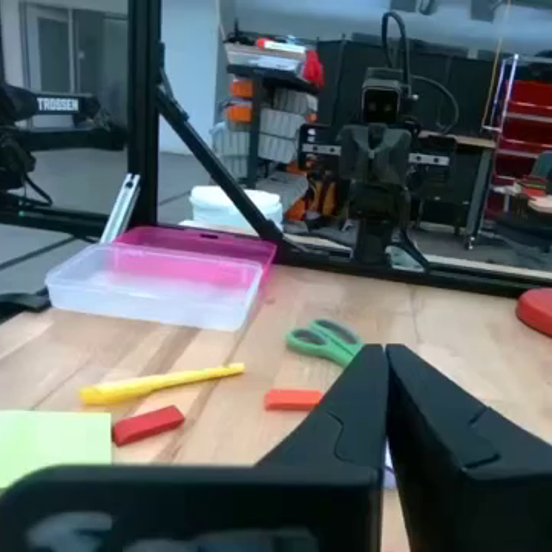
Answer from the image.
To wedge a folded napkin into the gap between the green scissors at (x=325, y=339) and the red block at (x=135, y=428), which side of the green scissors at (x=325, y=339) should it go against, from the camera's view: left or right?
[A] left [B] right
[A] left
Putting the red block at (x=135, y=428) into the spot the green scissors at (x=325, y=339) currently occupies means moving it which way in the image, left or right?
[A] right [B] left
[A] right
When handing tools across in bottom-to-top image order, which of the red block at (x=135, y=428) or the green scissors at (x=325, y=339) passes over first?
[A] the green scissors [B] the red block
[B] the red block
